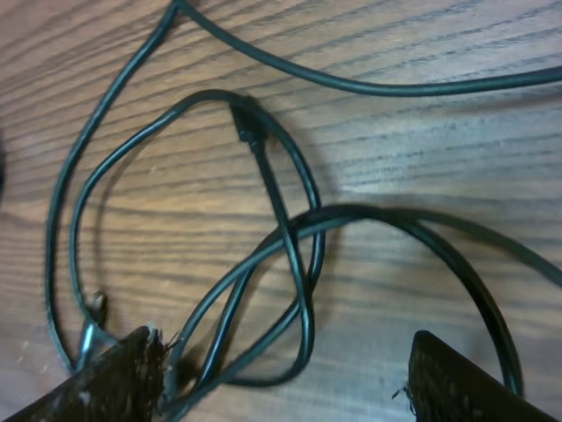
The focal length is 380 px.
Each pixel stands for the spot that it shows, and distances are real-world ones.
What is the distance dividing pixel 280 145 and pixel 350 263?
58mm

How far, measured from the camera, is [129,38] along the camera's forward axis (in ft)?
0.633

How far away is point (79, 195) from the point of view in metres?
0.209

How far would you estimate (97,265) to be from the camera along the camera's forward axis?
0.205 m

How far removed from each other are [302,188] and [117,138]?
0.104 meters

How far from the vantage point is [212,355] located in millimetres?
174

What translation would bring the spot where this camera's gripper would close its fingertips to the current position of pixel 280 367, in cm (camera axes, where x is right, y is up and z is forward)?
(-0.3, -3.5, 7.3)

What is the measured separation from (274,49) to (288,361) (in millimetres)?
136

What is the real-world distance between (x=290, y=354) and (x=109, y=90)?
0.514 feet

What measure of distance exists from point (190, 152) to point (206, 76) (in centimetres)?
3.6

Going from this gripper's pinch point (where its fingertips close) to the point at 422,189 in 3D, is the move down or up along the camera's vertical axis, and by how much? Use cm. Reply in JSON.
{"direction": "up", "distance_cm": 4.3}

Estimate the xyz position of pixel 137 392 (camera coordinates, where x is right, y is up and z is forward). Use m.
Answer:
(-0.028, -0.035, 0.075)

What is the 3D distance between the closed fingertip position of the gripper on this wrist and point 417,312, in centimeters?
7.2

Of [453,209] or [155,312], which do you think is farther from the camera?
[155,312]

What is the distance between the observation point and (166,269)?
18.8 centimetres

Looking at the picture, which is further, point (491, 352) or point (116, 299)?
point (116, 299)

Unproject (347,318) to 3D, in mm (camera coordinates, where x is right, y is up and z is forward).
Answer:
(27, -44, 156)

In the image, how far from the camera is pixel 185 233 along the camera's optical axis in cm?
18.4

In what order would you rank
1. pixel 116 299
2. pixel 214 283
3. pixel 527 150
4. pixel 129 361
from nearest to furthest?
1. pixel 129 361
2. pixel 527 150
3. pixel 214 283
4. pixel 116 299

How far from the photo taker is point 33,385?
0.227 meters

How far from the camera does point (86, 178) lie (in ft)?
0.678

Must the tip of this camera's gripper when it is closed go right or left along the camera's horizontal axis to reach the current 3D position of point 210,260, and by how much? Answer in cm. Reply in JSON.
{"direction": "left", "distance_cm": 3.6}

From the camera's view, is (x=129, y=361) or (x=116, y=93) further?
(x=116, y=93)

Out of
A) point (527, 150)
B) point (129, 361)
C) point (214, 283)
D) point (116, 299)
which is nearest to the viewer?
point (129, 361)

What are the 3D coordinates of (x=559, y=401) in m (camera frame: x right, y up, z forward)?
(0.098, -0.067, 0.129)

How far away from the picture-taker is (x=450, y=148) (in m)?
0.139

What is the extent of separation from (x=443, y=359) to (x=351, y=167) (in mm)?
91
